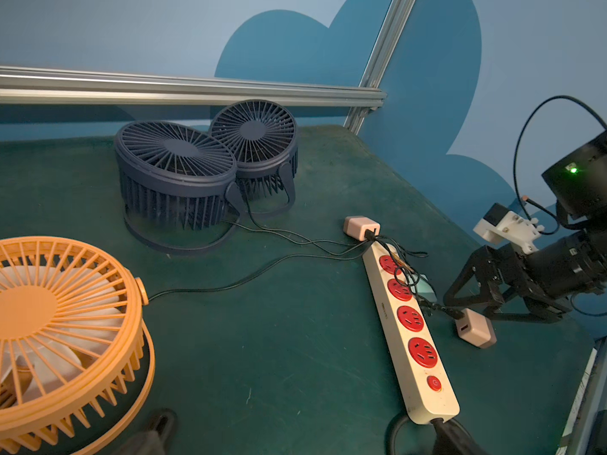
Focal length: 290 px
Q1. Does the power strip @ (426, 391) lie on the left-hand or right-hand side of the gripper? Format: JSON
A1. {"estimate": "right"}

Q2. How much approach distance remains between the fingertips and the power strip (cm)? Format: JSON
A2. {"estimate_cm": 14.8}

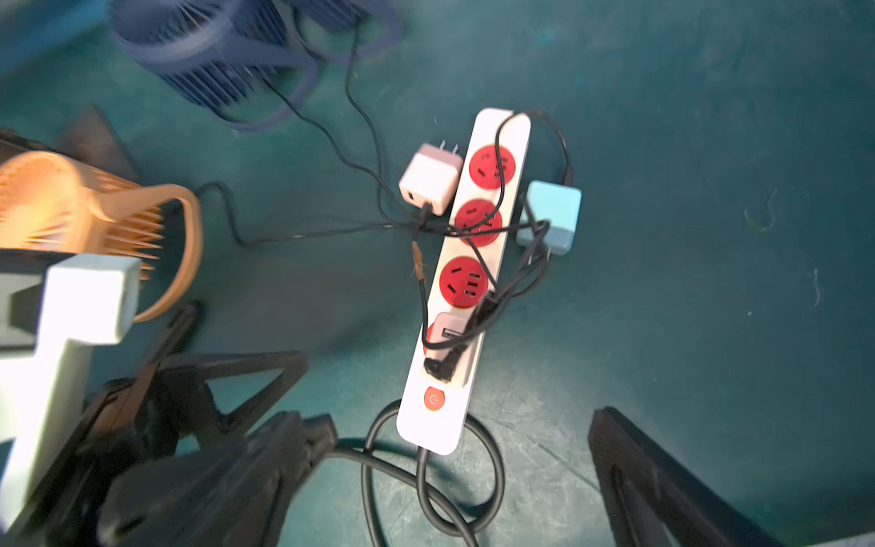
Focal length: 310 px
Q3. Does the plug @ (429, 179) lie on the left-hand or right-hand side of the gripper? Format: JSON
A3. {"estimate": "left"}

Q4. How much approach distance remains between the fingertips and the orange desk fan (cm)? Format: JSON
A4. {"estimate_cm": 18.8}

